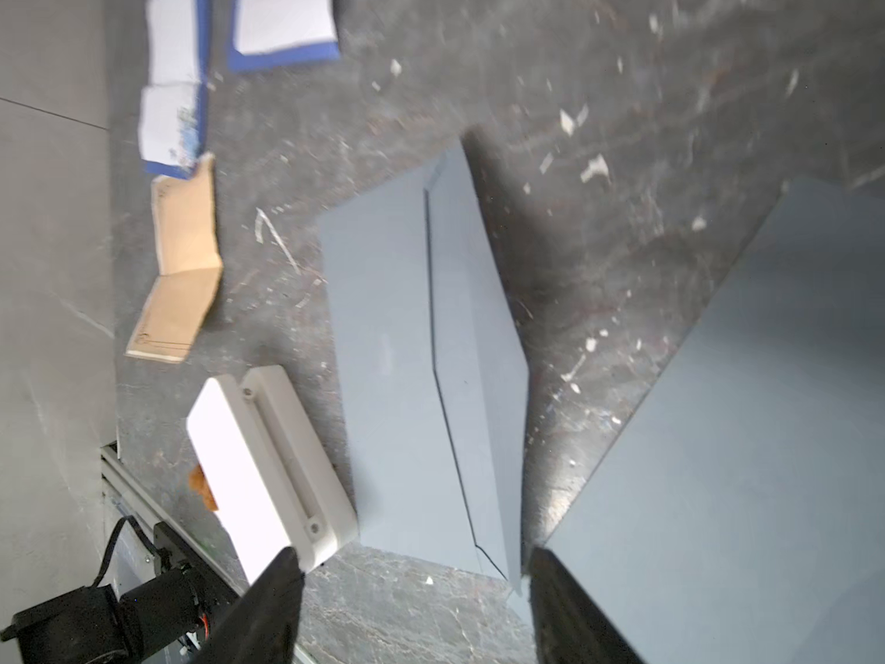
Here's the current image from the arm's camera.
Input: In the direction the gripper is pointing, how far off is the paper at (x=190, y=264)? Report lengths in centimeters. Number only.
Output: 31.5
Input: Which way should the end effector shift to line up with the paper at (x=190, y=264), left or right?
Output: left
